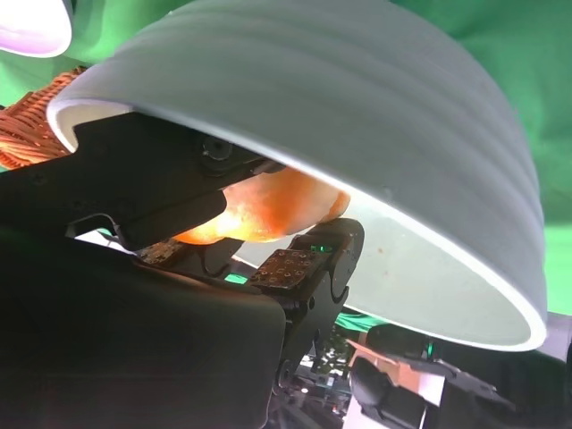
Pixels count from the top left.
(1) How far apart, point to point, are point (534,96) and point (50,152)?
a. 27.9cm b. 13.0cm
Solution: a
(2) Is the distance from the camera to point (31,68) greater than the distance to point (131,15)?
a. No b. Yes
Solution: b
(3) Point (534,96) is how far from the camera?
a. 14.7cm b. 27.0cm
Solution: a
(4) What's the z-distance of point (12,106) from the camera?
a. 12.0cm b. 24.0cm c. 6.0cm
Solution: b
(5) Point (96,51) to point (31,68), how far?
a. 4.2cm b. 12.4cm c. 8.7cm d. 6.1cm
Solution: b
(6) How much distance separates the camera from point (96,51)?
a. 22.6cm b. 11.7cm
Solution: a
